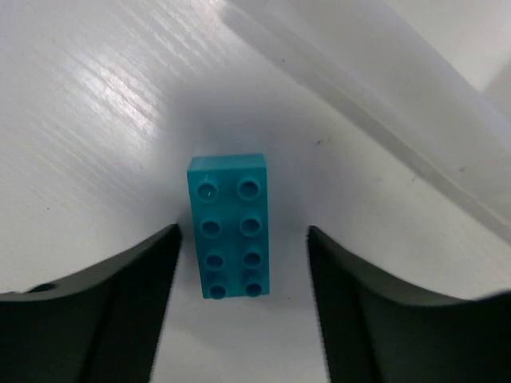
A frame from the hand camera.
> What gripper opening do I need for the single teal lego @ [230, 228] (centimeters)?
3.0
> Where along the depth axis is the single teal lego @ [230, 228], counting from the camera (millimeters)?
129
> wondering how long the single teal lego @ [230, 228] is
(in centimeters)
6.3
